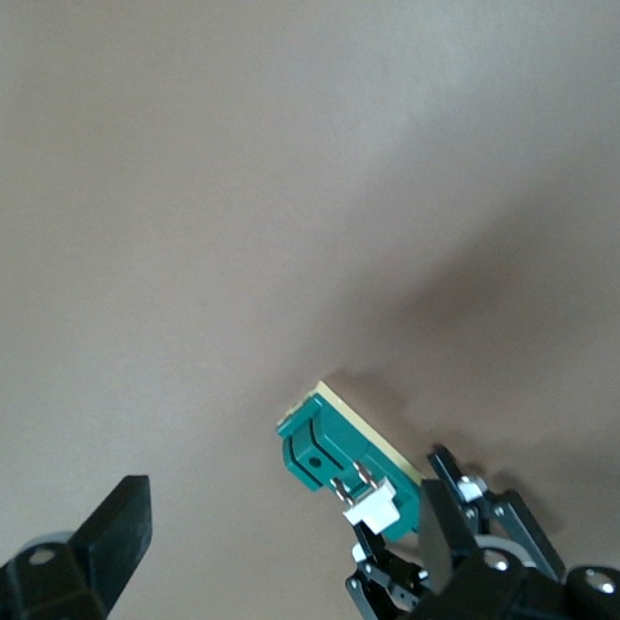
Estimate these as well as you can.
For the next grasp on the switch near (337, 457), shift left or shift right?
right

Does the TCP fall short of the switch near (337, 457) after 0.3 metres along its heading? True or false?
False.

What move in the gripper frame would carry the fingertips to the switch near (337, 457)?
Right by 0.022 metres, down by 0.054 metres, forward by 0.156 metres.

